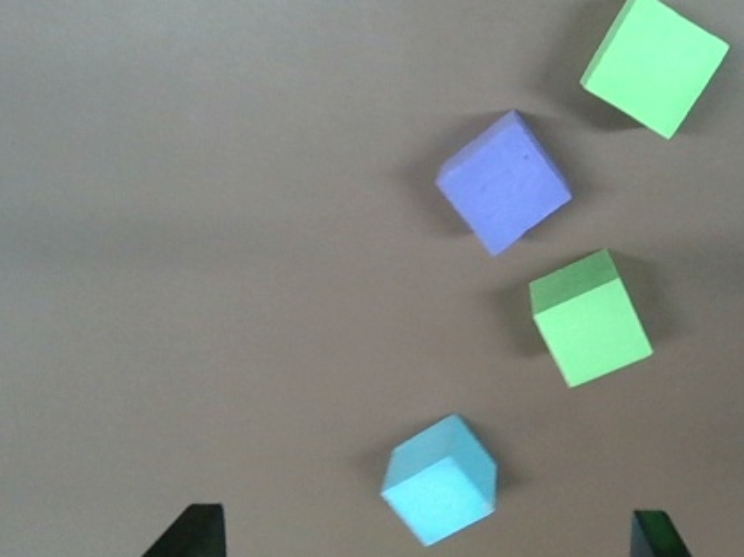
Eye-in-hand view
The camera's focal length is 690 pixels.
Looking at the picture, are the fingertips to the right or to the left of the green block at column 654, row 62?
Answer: left
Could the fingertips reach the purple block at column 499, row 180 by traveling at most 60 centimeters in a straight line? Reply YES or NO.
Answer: YES
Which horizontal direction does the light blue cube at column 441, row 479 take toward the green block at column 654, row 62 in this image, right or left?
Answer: right
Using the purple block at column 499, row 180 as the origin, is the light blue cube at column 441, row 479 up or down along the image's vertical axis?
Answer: down
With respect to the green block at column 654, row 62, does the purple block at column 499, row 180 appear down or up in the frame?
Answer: down
